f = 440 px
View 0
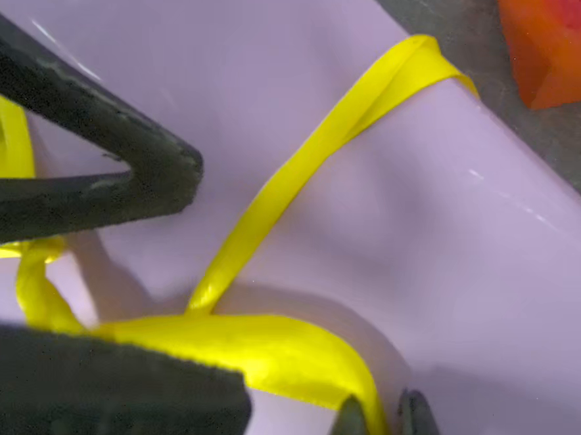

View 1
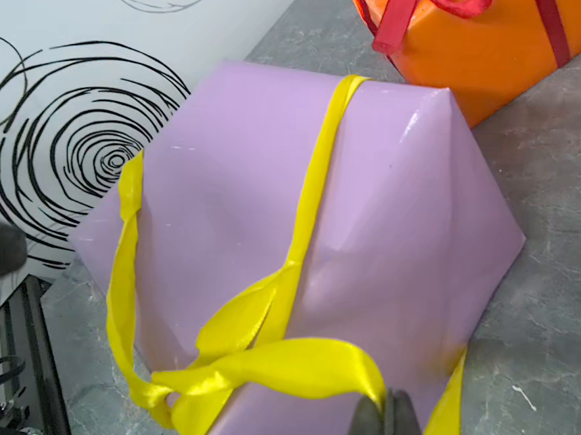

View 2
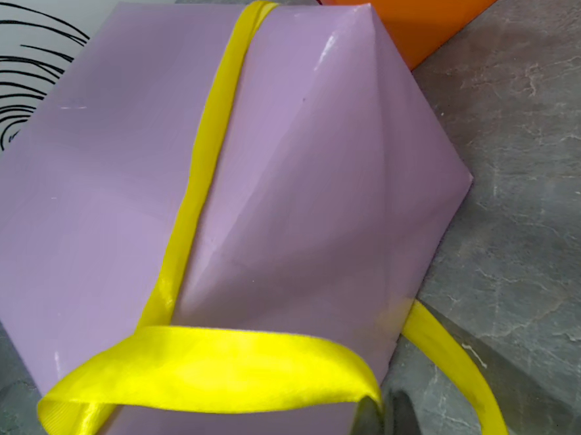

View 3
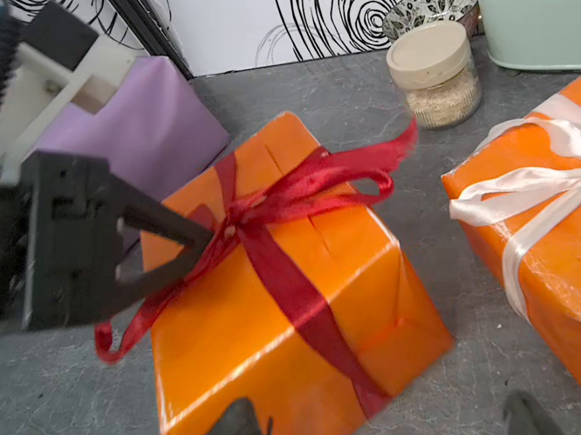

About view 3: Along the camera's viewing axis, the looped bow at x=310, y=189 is 26 cm out.
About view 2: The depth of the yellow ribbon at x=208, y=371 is 12 cm.
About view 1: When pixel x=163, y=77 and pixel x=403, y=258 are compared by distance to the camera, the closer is pixel x=403, y=258.
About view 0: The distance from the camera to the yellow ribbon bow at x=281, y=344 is 10 cm.
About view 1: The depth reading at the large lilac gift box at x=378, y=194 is 18 cm.
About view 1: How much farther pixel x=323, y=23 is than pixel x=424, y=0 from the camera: 32 cm.
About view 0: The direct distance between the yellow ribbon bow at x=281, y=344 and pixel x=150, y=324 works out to 3 cm.
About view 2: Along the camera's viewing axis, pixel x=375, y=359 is 22 cm out.
